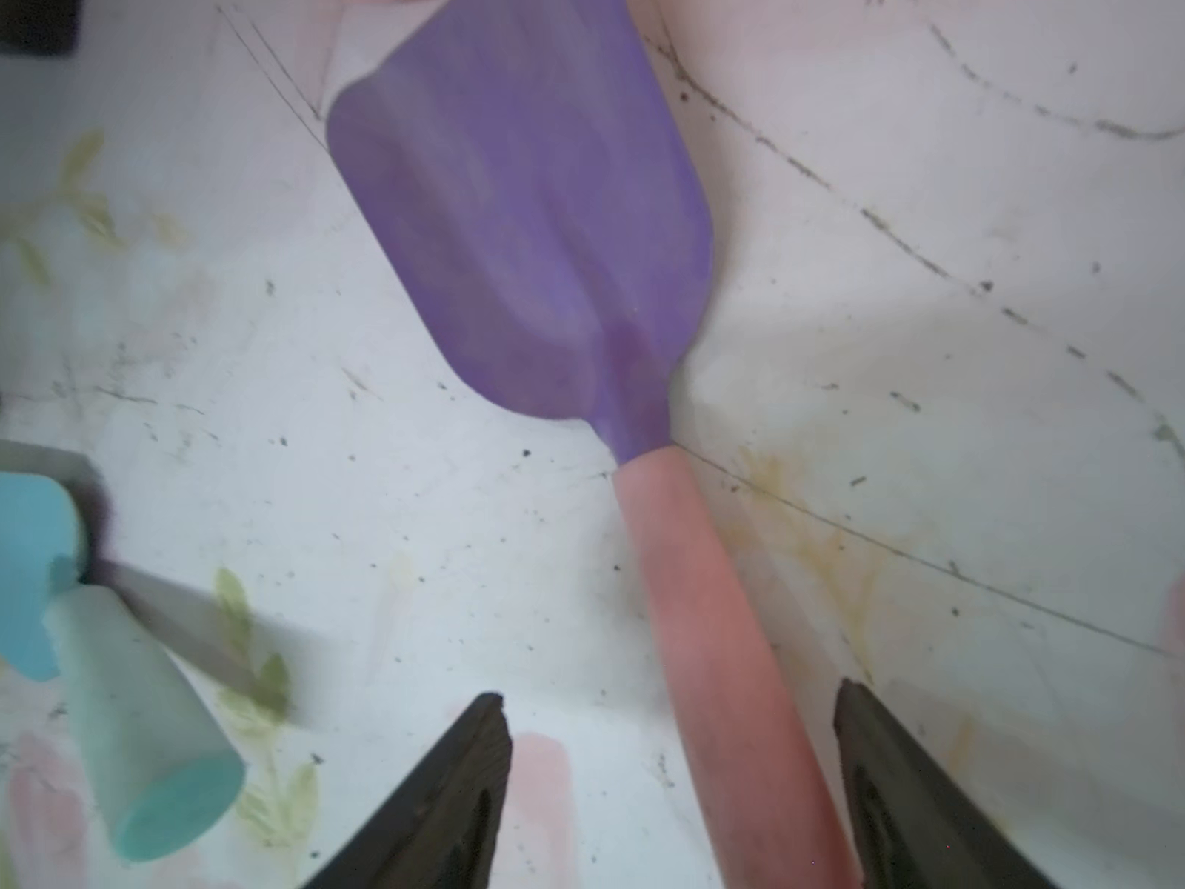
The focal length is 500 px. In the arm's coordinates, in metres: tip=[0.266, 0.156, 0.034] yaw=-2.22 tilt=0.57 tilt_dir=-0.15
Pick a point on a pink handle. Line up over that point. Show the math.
Pink handle: pixel (774, 828)
Going straight down, the gripper lands at: (671, 715)
Error right in the picture ≈ 0.020 m
Error up in the picture ≈ -0.012 m
Picture right, in the arm's axes = (cos(yaw), sin(yaw)) = (cos(-2.22), sin(-2.22)) = (-0.605, -0.797)
Picture up, in the arm's axes = (-sin(yaw), cos(yaw)) = (0.797, -0.605)
Move = error right * picture right + error up * picture up = 0.020 * (-0.605, -0.797) + (-0.012) * (0.797, -0.605) = (-0.022, -0.009) m
New position = tip + move = (0.266, 0.156) + (-0.022, -0.009) = (0.244, 0.147) m
Length of the move = sqrt((-0.022)^2 + (-0.009)^2) = 0.024 m
Lined up already (within 0.02 m)? 0.024 >= 0.02, so no
